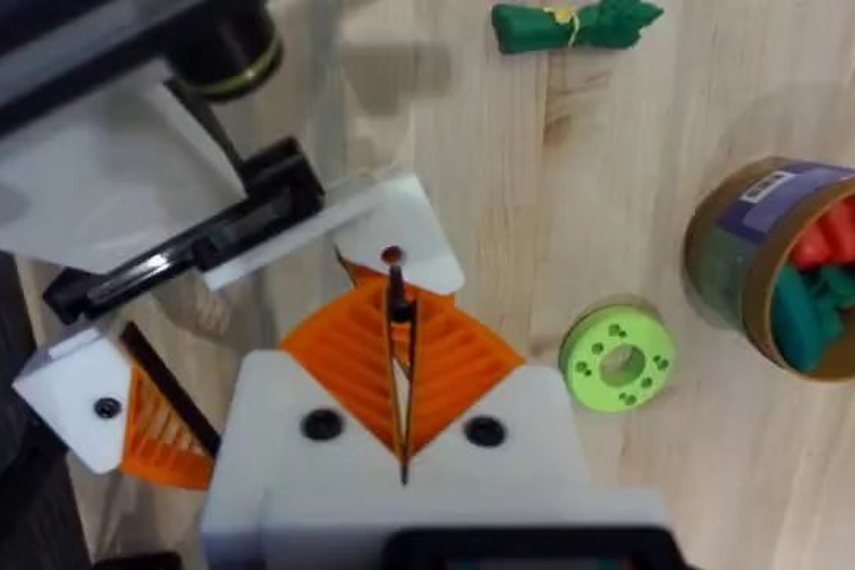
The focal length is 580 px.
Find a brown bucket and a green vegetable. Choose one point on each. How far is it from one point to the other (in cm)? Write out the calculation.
Brown bucket: at (735, 252), depth ≈ 38.7 cm
Green vegetable: at (567, 24), depth ≈ 36.0 cm
Gap across the image ≈ 18.6 cm
Depth gap = 38.7 - 36.0 = 2.7 cm
Distance = sqrt(gap across the image^2 + depth gap^2) = sqrt(18.6^2 + 2.7^2) = 18.8 cm
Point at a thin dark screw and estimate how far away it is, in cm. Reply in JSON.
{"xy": [398, 293], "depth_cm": 18.6}
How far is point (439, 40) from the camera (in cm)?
37.3
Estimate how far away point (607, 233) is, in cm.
43.5
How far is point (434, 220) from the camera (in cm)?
22.4
